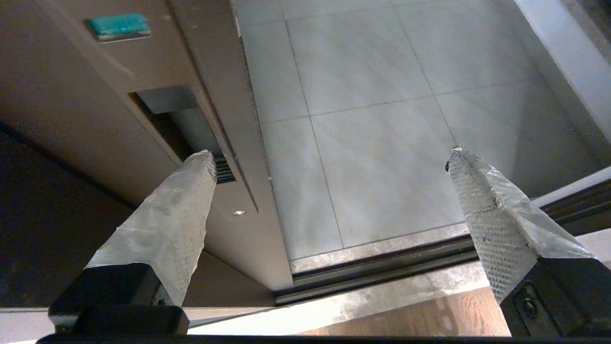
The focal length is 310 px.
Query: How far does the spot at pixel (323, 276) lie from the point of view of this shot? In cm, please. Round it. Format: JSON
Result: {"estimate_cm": 111}
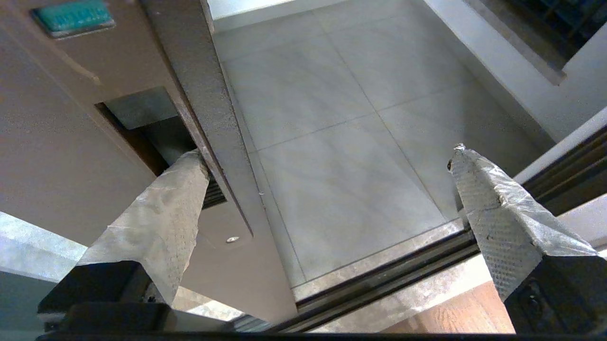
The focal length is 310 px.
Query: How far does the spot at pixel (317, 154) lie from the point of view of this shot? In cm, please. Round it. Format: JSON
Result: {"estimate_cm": 130}
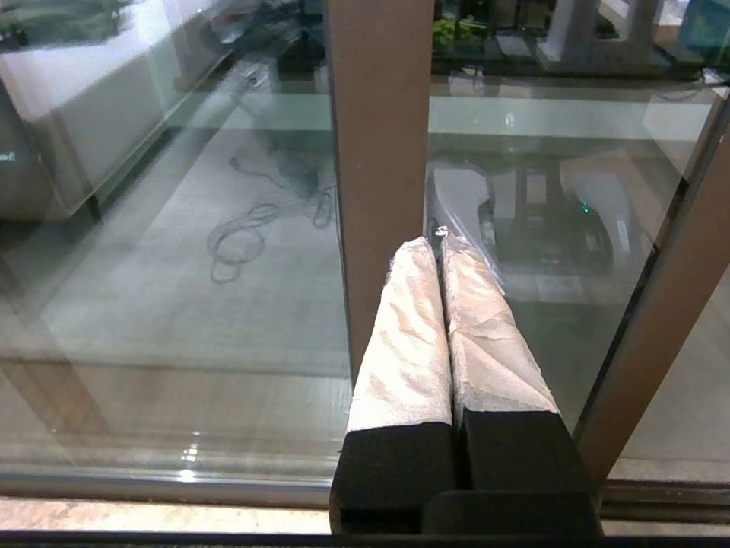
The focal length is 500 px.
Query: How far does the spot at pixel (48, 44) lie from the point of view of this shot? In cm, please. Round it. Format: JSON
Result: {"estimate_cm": 45}
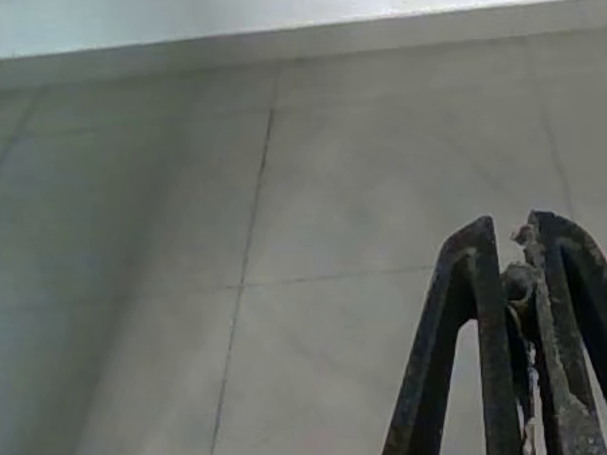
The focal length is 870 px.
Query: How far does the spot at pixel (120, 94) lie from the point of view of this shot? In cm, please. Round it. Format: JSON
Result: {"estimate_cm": 190}
